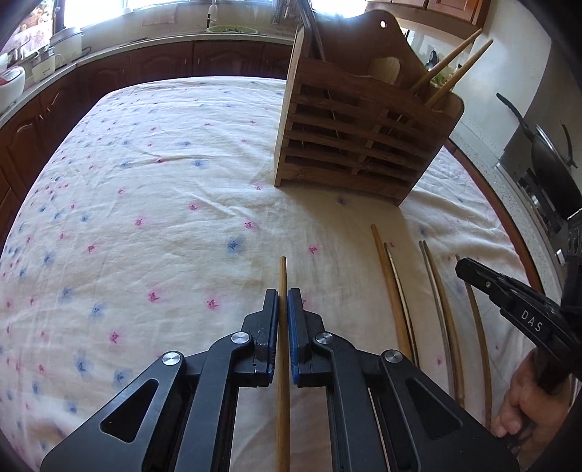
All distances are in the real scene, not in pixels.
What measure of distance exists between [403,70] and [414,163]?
3.77 inches

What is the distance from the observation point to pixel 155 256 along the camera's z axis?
0.138 metres

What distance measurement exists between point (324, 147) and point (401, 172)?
8.2 cm

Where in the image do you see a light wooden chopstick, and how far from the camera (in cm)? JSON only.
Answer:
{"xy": [282, 399], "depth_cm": 9.8}

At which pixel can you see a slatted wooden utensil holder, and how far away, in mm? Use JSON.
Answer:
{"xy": [363, 145], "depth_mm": 164}

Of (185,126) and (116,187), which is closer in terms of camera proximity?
(116,187)

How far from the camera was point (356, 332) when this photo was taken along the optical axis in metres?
0.135

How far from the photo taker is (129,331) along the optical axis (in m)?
0.106

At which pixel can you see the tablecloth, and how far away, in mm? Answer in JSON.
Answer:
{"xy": [146, 182], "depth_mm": 174}

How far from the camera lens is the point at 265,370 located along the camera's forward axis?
0.206ft

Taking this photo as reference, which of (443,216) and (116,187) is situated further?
(443,216)

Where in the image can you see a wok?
(552,160)

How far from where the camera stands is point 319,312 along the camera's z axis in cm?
13.9

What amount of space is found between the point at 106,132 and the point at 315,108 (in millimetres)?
278

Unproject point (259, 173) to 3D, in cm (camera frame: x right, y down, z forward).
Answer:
(-1.9, -6.2, 20.5)

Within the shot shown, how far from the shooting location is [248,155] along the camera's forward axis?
21.8cm

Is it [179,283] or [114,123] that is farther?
[114,123]

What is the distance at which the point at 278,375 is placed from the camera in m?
0.105

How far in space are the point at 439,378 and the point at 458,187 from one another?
0.331m

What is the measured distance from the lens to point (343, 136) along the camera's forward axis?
0.160 m

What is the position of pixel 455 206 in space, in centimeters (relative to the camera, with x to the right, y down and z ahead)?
(25.9, -4.8, 25.4)
